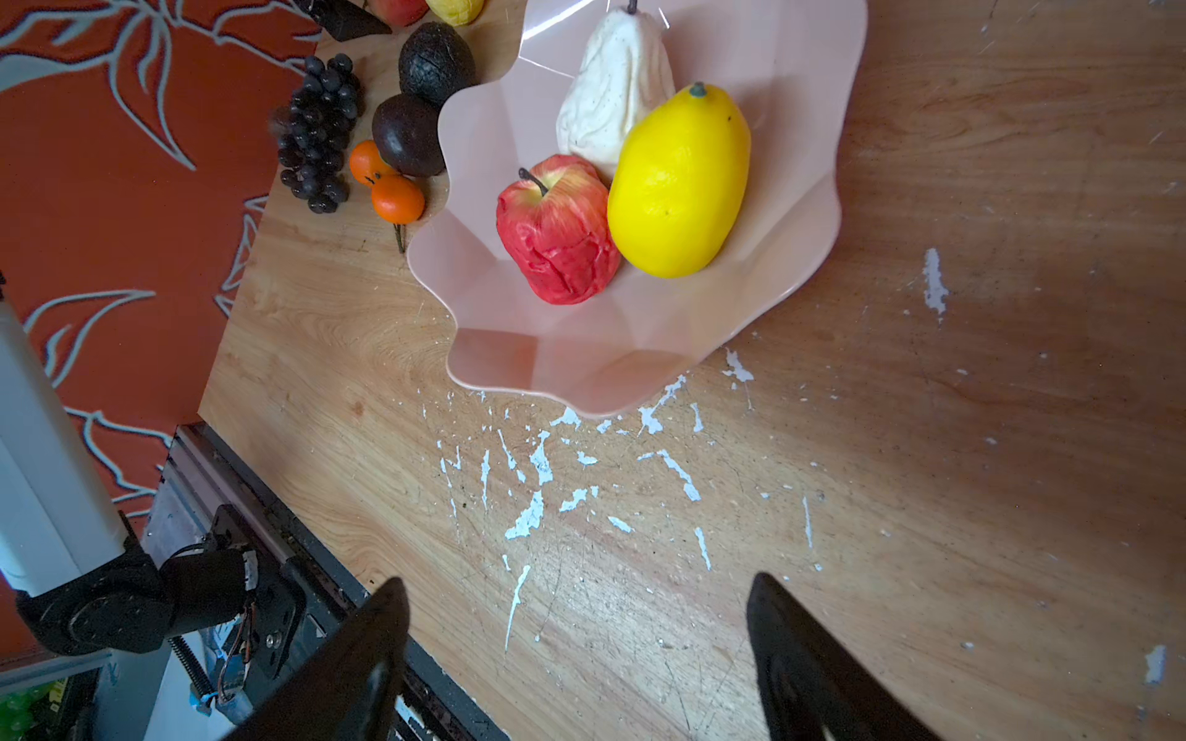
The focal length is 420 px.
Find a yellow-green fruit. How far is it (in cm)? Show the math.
Position in the image: (677, 191)
Edge pixels: (619, 161), (742, 198)
Size in the image = sqrt((742 - 619)^2 + (198 - 161)^2) = 128 px
True size: about 5.5 cm
Distance from the camera = focal length * true size / size in the image = 420 * 5.5 / 128 = 18.0 cm
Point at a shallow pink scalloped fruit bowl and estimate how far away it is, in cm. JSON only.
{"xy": [595, 353], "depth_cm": 23.2}
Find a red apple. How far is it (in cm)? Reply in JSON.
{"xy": [550, 217], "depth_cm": 21.0}
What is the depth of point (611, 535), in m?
0.240
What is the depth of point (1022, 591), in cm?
15.5
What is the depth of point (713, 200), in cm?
17.1
